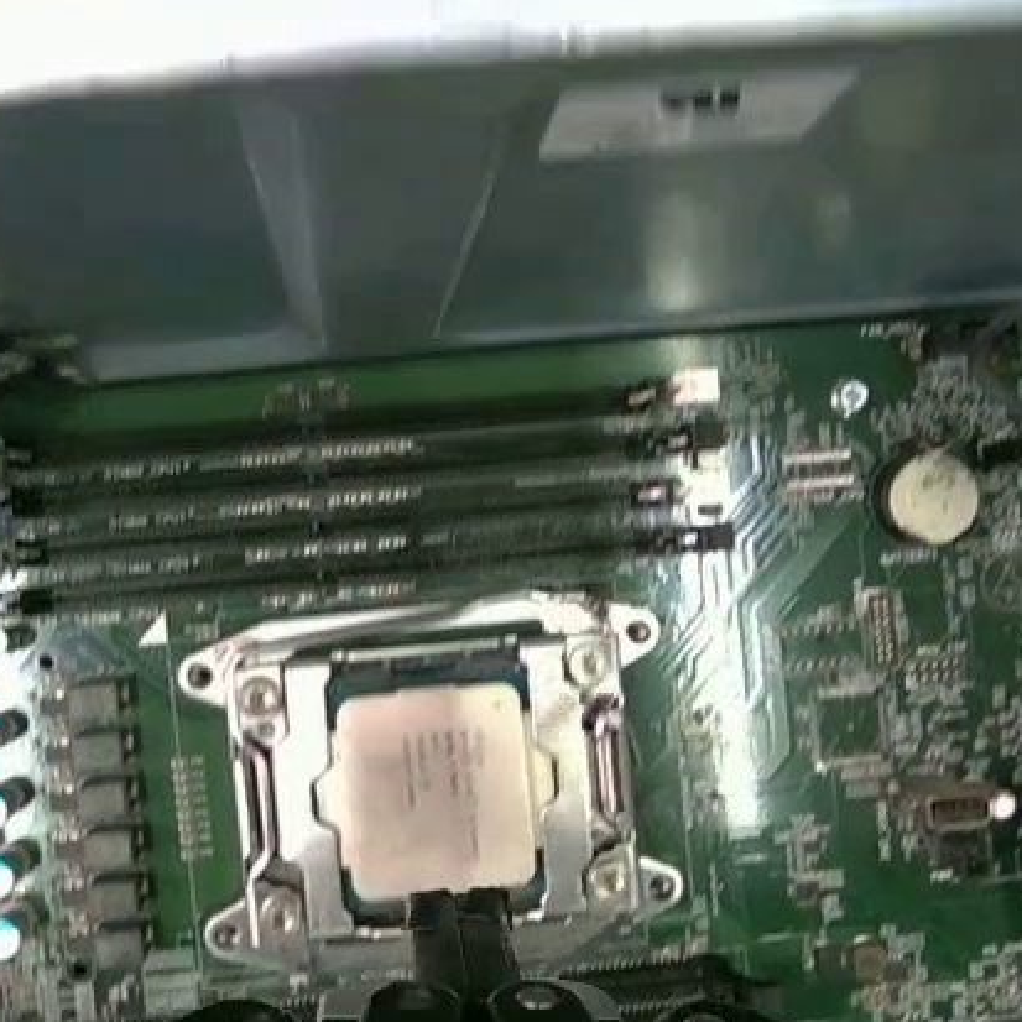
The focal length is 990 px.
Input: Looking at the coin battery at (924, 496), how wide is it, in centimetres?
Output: 2.4
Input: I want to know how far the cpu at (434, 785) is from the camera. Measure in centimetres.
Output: 20.5
